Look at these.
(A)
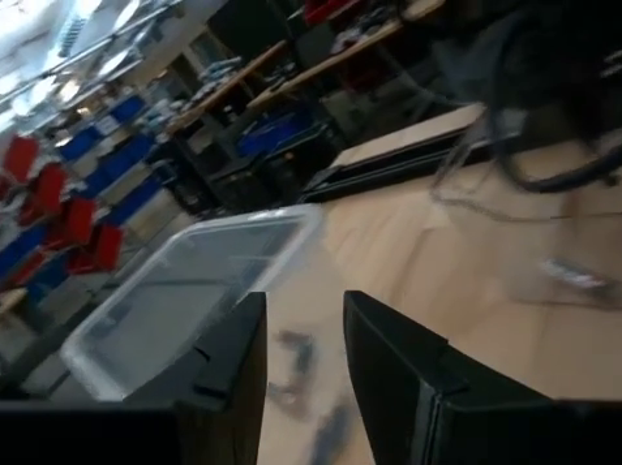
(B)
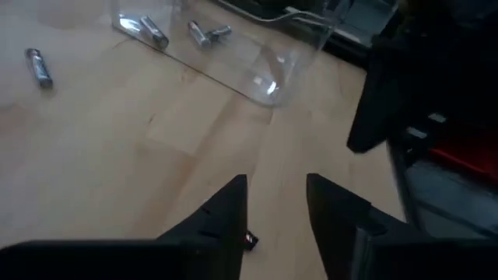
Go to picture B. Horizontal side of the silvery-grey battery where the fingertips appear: right
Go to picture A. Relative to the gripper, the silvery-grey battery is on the right.
